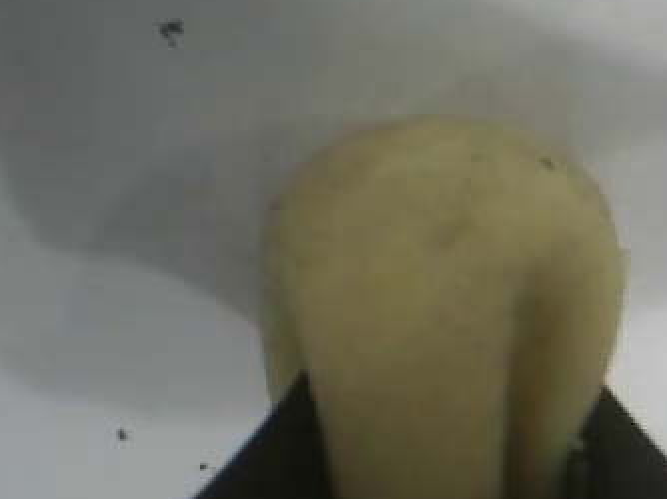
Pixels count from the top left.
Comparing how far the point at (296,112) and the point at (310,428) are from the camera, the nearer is the point at (310,428).
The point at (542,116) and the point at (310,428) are two inches apart.
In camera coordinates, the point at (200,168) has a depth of five inches.
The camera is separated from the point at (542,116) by five inches.
